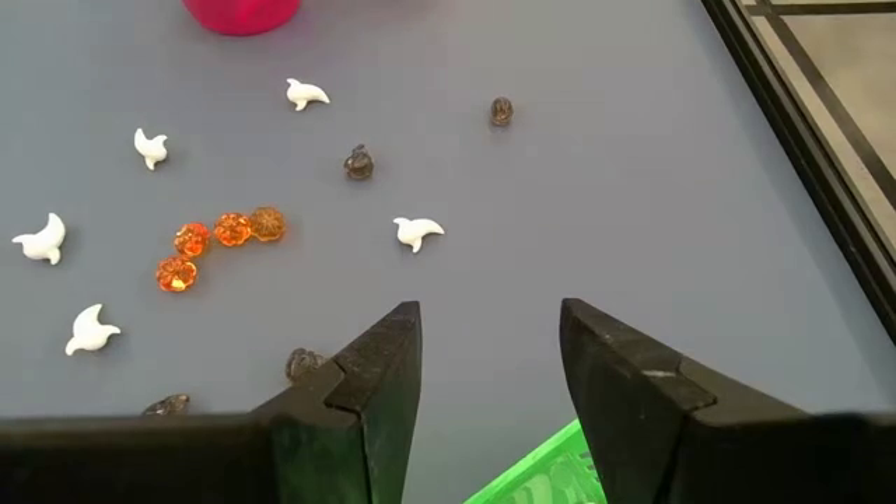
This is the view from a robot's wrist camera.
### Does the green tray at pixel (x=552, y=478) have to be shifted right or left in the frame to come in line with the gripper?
Left.

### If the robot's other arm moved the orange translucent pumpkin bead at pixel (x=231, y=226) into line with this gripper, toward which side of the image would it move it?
Right.

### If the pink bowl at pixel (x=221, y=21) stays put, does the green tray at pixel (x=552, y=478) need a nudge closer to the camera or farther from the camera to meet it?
Farther.

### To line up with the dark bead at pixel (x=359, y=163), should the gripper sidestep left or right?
Left.

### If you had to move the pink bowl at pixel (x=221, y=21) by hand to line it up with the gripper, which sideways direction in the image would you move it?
Right.

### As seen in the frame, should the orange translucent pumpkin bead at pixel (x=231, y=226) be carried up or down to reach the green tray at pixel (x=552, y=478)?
Down.

